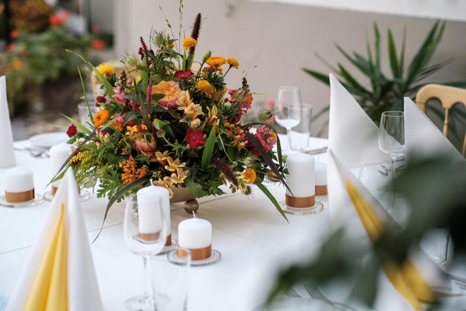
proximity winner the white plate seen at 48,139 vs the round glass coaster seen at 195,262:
The round glass coaster.
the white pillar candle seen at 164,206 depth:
4.3 ft.
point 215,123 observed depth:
5.2 ft.
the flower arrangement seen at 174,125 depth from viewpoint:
5.2 ft.
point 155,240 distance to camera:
4.2 ft.
